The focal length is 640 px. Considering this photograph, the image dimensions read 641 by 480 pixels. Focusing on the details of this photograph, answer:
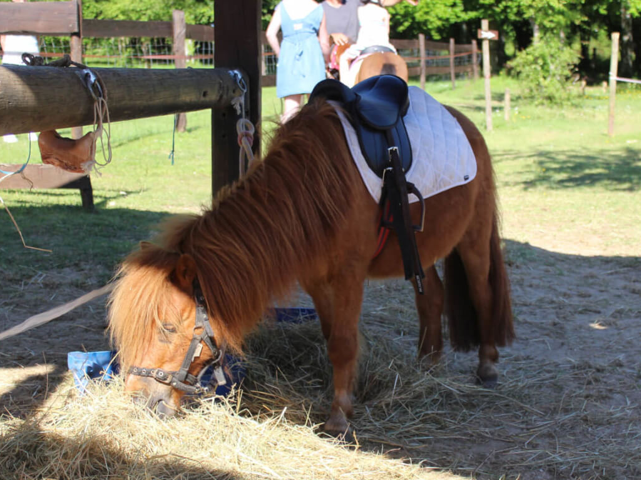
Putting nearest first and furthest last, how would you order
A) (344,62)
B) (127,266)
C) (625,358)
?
(127,266) → (625,358) → (344,62)

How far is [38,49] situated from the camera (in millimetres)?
8926

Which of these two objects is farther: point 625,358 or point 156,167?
point 156,167

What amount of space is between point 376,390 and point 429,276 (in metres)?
0.83

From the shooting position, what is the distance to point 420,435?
2.96m

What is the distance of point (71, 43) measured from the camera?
6600 mm

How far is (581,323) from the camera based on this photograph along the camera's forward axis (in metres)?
4.29

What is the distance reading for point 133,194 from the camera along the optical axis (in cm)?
754

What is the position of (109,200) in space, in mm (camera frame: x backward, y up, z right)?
(-7144, 442, -2352)

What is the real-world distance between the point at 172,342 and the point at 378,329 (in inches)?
80.1

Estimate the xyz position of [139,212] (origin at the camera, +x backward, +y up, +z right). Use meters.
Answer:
(-6.63, 0.29, -1.87)

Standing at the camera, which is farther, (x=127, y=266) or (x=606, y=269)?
(x=606, y=269)

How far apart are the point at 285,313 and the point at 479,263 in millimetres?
1166

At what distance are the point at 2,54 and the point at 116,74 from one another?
7.77m

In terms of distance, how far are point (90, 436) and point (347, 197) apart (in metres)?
1.37

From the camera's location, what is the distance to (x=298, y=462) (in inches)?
100

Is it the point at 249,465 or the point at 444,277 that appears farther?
the point at 444,277

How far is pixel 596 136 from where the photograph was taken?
510 inches

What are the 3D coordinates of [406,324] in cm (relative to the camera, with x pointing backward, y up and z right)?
(-432, -57, 58)

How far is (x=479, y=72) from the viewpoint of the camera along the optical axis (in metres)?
28.2

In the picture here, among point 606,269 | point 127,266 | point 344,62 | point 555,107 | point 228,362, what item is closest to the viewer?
point 127,266

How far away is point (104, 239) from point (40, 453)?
11.3ft

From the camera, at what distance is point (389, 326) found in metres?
4.26
